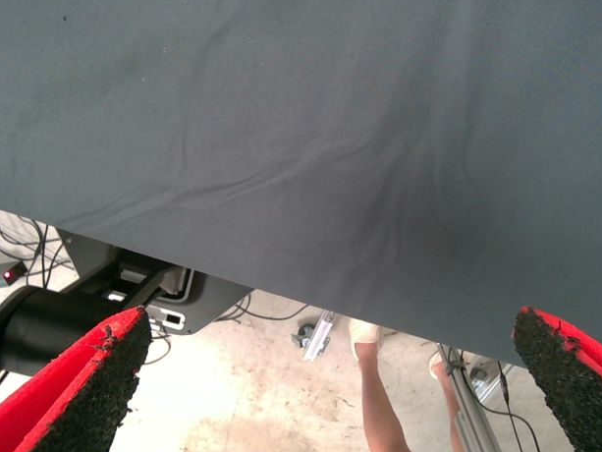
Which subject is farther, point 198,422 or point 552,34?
point 198,422

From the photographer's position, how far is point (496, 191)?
0.873 ft

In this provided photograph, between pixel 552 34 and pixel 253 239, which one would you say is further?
pixel 253 239

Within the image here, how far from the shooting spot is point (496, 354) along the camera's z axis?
13.01 inches

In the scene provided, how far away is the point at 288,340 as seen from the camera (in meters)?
1.542

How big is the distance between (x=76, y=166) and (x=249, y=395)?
1625mm

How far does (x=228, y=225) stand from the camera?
0.286 meters

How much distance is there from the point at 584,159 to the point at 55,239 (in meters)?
1.424

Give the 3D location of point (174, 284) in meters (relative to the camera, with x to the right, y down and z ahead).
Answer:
(-0.325, 0.150, 0.968)

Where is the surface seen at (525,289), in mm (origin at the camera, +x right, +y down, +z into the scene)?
(180, 51, 301)

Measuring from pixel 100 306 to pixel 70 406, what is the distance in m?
0.598

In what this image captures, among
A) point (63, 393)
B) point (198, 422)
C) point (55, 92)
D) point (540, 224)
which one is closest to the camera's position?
point (63, 393)

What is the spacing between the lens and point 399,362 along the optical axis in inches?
59.76

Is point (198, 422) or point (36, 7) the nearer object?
point (36, 7)

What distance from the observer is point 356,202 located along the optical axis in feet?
0.901

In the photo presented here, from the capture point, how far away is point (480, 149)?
254 mm

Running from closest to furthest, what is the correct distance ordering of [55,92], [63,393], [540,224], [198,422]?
[63,393] → [55,92] → [540,224] → [198,422]

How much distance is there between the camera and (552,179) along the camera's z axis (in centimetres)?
26.1

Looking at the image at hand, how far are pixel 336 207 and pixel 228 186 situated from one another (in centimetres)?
7.9

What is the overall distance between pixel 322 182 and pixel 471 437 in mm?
1038

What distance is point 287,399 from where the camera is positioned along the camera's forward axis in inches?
66.43

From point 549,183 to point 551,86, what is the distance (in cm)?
6.5

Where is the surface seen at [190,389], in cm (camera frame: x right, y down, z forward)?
(-49.6, 73.1, 167.0)
